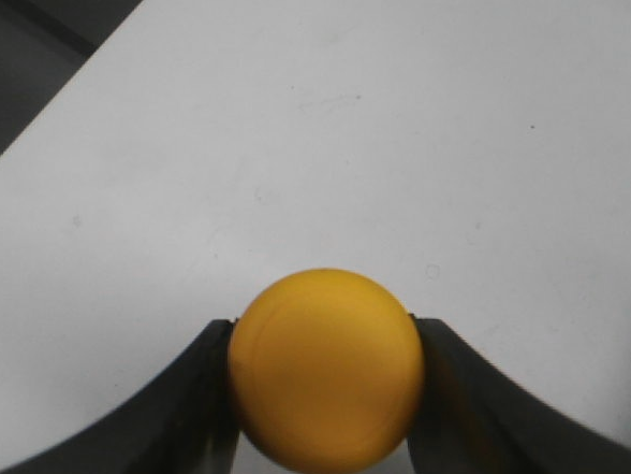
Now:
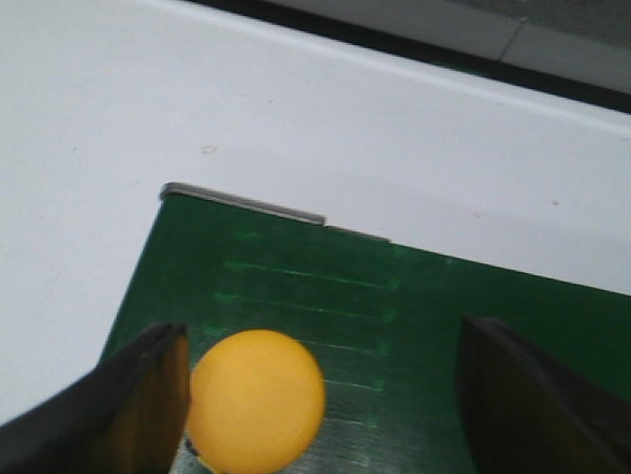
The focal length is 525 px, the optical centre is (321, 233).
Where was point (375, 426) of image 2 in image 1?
out of view
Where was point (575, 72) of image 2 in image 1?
out of view
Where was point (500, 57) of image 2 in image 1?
out of view
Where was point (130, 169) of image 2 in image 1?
[595, 196]
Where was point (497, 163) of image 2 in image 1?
out of view
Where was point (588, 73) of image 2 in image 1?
out of view
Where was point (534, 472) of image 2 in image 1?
on the gripper
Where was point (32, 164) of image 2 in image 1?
[465, 147]
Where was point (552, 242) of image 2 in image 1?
out of view
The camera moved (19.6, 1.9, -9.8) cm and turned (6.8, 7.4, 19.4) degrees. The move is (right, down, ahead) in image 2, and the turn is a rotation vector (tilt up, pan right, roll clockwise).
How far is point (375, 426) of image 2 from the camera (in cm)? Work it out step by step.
In image 1: out of view, so can't triangulate
Estimated depth ≈ 21.6 cm
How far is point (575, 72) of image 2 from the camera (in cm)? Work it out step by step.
In image 1: out of view, so can't triangulate
Estimated depth ≈ 38.2 cm
